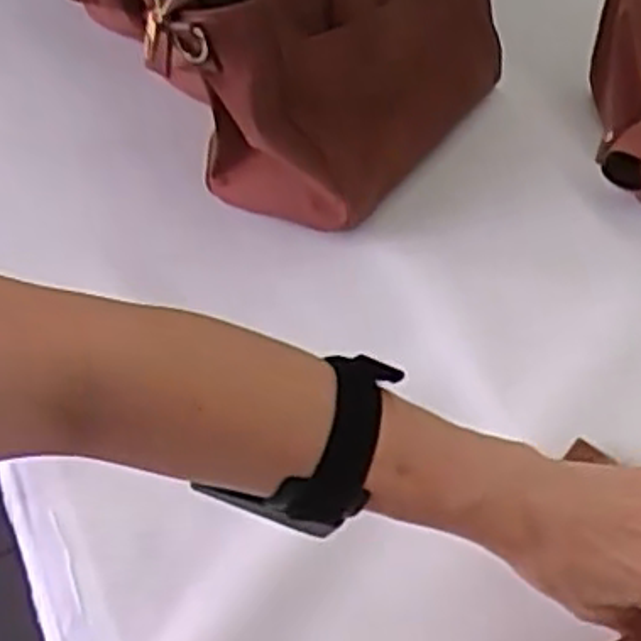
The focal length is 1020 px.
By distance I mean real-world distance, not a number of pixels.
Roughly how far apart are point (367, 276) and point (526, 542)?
0.34m

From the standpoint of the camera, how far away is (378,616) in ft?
1.70

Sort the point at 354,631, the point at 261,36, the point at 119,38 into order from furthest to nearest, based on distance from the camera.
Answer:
the point at 119,38 > the point at 261,36 > the point at 354,631

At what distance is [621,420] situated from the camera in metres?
0.72

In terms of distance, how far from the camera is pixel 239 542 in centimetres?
54.9

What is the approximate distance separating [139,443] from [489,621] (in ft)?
0.74

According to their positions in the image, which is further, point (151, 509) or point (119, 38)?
point (119, 38)

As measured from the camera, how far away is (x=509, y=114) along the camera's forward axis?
0.83 metres

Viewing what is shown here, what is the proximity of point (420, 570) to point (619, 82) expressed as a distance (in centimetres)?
41.8

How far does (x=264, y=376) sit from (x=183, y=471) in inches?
1.88

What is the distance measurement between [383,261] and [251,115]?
5.63 inches

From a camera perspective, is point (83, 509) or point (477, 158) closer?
point (83, 509)

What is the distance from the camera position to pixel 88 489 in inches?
23.08

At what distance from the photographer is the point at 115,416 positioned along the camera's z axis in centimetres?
35.0

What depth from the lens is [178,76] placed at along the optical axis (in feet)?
2.71

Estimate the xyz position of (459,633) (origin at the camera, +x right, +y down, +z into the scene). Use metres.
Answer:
(0.069, 0.155, 0.505)

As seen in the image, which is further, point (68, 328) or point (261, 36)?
point (261, 36)

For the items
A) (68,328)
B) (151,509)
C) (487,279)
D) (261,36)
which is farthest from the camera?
(487,279)

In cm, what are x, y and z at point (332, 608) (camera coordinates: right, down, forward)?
(0.7, 14.5, 52.3)

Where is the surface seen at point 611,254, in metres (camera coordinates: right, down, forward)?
(0.211, -0.048, 0.725)

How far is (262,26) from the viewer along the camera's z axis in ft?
2.13

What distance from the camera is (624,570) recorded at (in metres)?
0.44

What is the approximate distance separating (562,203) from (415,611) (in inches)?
13.77
